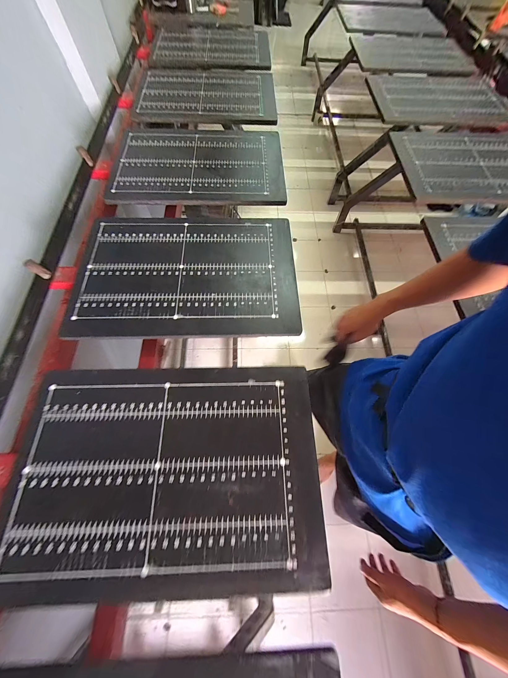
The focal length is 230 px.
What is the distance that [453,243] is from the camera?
73.4 cm

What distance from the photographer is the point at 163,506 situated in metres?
0.428

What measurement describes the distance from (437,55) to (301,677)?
251.6 centimetres

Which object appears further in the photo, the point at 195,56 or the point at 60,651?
the point at 195,56

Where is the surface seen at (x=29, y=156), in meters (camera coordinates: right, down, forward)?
(-0.838, -0.681, 0.849)

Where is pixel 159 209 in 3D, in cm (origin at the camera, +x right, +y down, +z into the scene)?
(-32.3, -44.4, 77.8)

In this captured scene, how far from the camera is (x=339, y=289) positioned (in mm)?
1752

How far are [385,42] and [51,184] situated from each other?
2.076m

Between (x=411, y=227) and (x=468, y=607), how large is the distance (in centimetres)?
247.8

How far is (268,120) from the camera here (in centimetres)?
97.7

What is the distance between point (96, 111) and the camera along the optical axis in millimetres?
987

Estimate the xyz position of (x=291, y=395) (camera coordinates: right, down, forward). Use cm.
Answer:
(8.6, 12.7, 51.5)

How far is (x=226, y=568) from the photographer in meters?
0.400

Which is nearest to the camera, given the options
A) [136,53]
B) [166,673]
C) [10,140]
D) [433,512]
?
[433,512]

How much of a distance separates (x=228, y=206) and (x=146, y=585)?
96.5 cm

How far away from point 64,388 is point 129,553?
1.156 feet

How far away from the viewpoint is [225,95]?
3.458 ft

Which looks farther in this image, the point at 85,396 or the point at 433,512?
the point at 85,396

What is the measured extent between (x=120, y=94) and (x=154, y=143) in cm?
43.7

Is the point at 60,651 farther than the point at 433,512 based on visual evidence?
Yes

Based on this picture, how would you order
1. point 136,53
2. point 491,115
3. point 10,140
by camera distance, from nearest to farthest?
1. point 10,140
2. point 491,115
3. point 136,53

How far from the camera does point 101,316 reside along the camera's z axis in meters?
0.579

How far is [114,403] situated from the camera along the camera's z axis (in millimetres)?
498
